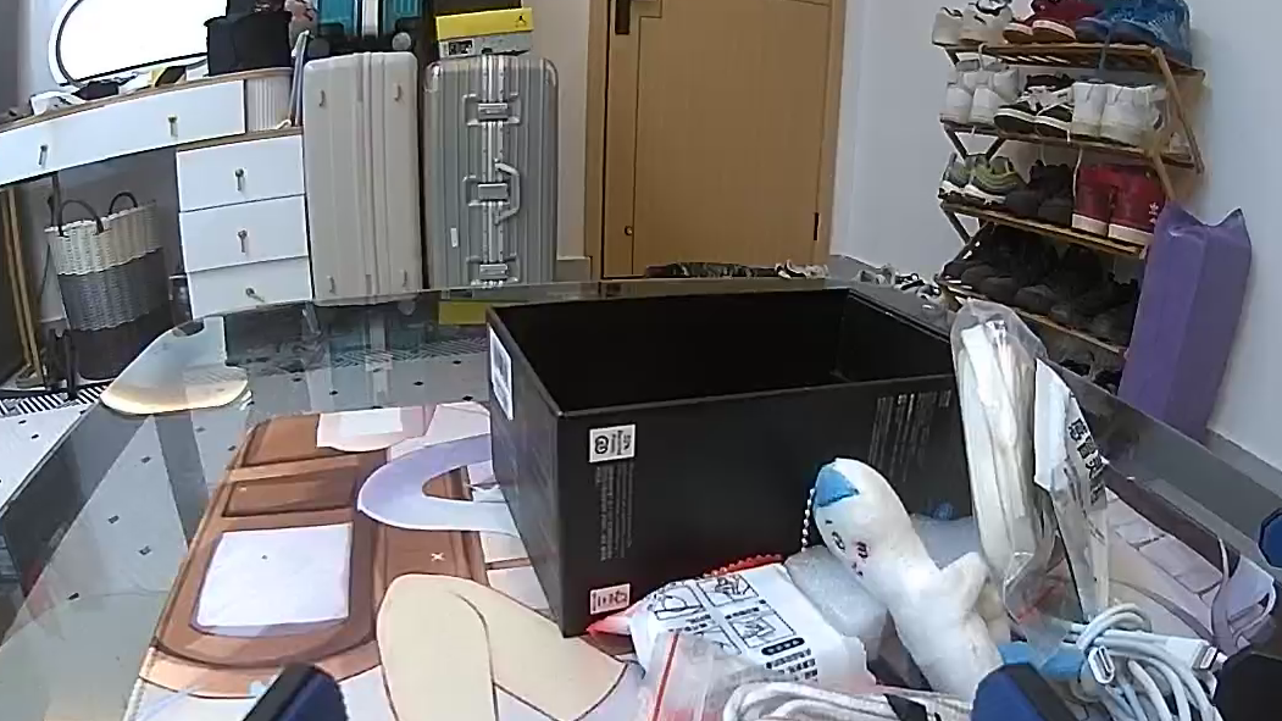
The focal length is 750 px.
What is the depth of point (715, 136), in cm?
244.4
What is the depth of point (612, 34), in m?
2.17
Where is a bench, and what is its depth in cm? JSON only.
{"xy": [57, 520], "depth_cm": 25.9}
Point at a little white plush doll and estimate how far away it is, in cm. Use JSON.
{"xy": [911, 581], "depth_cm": 19.7}
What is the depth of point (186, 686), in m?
0.18
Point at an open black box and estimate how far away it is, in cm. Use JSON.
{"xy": [716, 422], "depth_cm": 21.3}
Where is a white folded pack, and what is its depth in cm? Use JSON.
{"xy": [753, 624], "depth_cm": 19.7}
